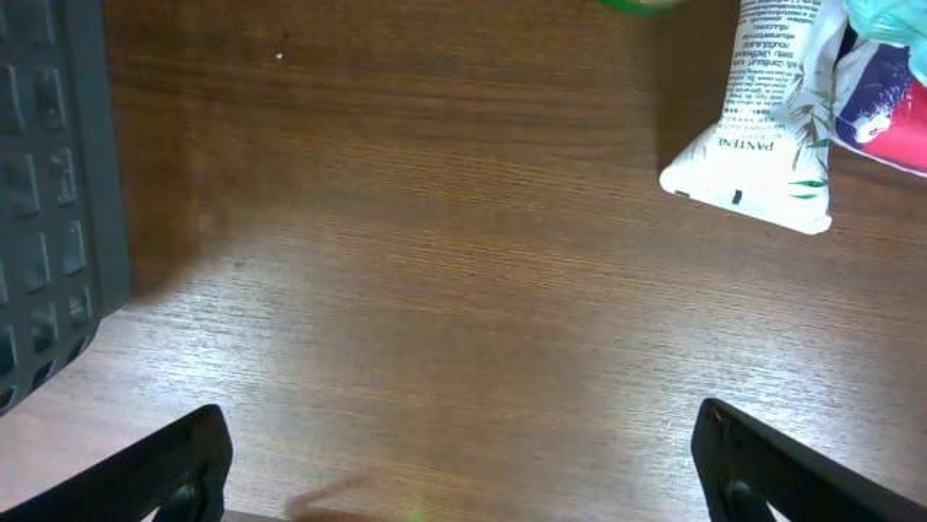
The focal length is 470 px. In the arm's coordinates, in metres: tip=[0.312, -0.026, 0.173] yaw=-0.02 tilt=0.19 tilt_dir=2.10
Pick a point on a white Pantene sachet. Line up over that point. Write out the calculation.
White Pantene sachet: pixel (751, 167)
Where the gripper would land: (495, 228)
Offset right in the picture: about 0.113 m
Offset up in the picture: about 0.041 m
Picture right, in the arm's axes = (cos(yaw), sin(yaw)) = (cos(-0.02), sin(-0.02)) = (1.000, -0.020)
Picture up, in the arm's axes = (-sin(yaw), cos(yaw)) = (0.020, 1.000)
Move = offset right * picture right + offset up * picture up = 0.113 * (1.000, -0.020) + 0.041 * (0.020, 1.000) = (0.114, 0.039) m
Target = tip + move = (0.312, -0.026) + (0.114, 0.039) = (0.426, 0.013) m
Length of the move = sqrt(0.114^2 + 0.039^2) = 0.120 m
Lined up to begin with (within 0.02 m)? 0.120 >= 0.02, so no
